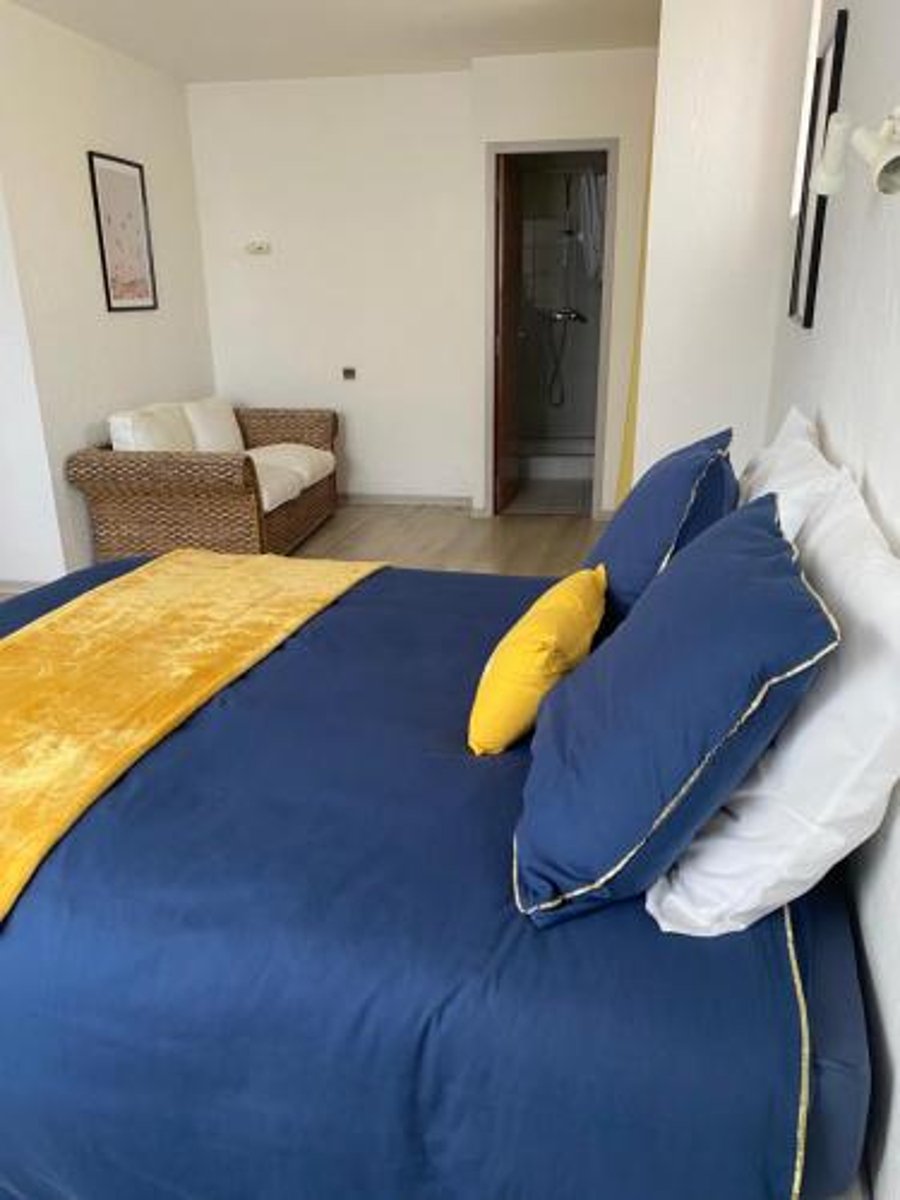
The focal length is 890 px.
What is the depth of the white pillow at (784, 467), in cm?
179.5
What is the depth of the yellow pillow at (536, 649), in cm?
155.2
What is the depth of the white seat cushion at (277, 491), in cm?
466.0
